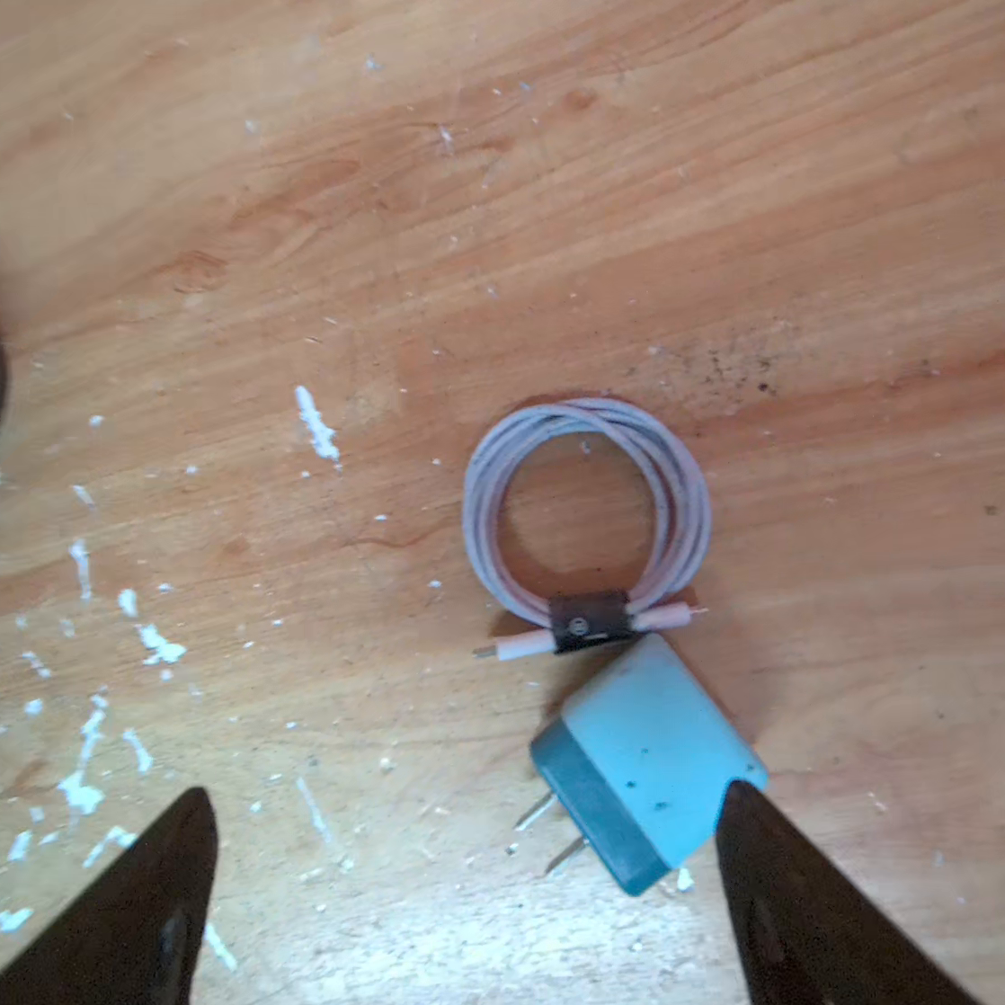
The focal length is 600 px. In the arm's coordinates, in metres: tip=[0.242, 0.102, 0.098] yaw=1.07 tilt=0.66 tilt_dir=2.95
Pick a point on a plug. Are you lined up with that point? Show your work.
Plug: pixel (643, 754)
Going straight down, the gripper lands at: (544, 707)
Error right in the image ≈ 0.027 m
Error up in the image ≈ -0.004 m
Image right, in the arm's axes = (cos(yaw), sin(yaw)) = (cos(1.07), sin(1.07)) = (0.480, 0.877)
Image up, in the arm's axes = (-sin(yaw), cos(yaw)) = (-0.877, 0.480)
Move = error right * image right + error up * image up = 0.027 * (0.480, 0.877) + (-0.004) * (-0.877, 0.480) = (0.016, 0.022) m
Target = tip + move = (0.242, 0.102) + (0.016, 0.022) = (0.258, 0.124) m
Distance to move = sqrt(0.016^2 + 0.022^2) = 0.027 m
Lined up (within 0.02 m)? 0.027 >= 0.02, so no
